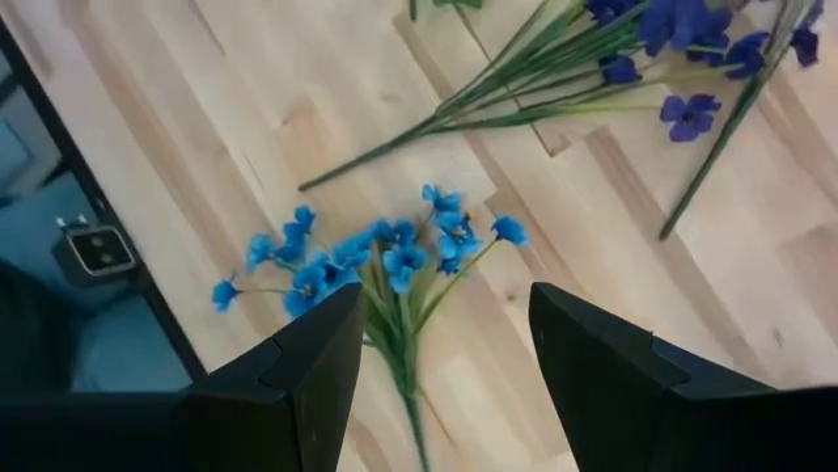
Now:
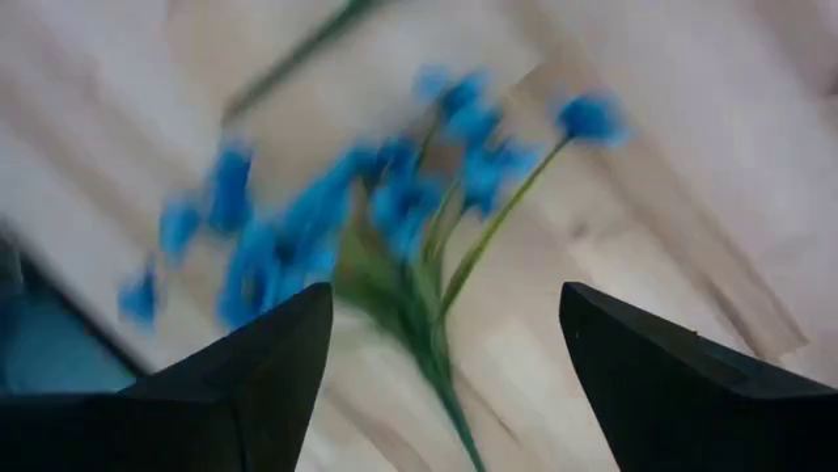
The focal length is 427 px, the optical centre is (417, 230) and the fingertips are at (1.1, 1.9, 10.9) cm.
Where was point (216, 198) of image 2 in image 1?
[288, 240]
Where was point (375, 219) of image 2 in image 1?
[384, 267]
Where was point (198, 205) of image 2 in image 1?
[273, 242]
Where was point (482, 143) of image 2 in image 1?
[453, 233]
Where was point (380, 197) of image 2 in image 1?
[389, 255]
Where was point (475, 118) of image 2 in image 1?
[454, 217]
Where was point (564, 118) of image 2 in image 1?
[495, 227]
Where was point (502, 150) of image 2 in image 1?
[462, 239]
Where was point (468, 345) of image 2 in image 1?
[429, 368]
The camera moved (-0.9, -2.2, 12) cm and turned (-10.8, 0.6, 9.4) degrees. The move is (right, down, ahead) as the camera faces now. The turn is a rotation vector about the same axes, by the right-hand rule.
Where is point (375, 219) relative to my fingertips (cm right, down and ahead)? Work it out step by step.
Same point in image 1: (384, 267)
Lens distortion: small
Corrected for the turn = (384, 267) rotated by (10.8, -0.6, -9.4) degrees = (379, 192)
Parallax in y = 192 − 219 = -27 px
Pixels from centre = 192 − 230 = -38 px
Depth = (focal length × move down − pixels from centre × move ahead) / parallax = (427 × (-2.2) − (-38) × 12) / (-27) = (-939.4 − (-456)) / (-27) = -483.4 / (-27) = 17.9 cm
Right of the camera = (x − centre x) × depth / focal length = (375 − 417) × 17.9 / 427 = -1.8 cm
Down from the camera = (y − centre y) × depth / focal length = (219 − 230) × 17.9 / 427 = -0.5 cm
Offset = (right, down, depth) − fingertips = (-1.8, -0.5, 17.9) − (1.1, 1.9, 10.9) = (-2.9, -2.4, 7.0) cm
Between the fingers? no
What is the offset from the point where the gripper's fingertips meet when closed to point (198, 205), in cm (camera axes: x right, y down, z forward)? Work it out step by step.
Same point in image 1: (273, 242)
Lens distortion: small
Corrected for the turn = (273, 242) rotated by (10.8, -0.6, -9.4) degrees = (264, 185)
Parallax in x = 264 − 198 = 66 px
Pixels from centre = 264 − 417 = -153 px
Depth = (focal length × move right − pixels from centre × move ahead) / parallax = (427 × (-0.9) − (-153) × 12) / 66 = (-384.3 − (-1836)) / 66 = 1451.7 / 66 = 22.0 cm
Right of the camera = (x − centre x) × depth / focal length = (198 − 417) × 22.0 / 427 = -11.3 cm
Down from the camera = (y − centre y) × depth / focal length = (205 − 230) × 22.0 / 427 = -1.3 cm
Offset = (right, down, depth) − fingertips = (-11.3, -1.3, 22.0) − (1.1, 1.9, 10.9) = (-12.4, -3.2, 11.1) cm
Between the fingers? no
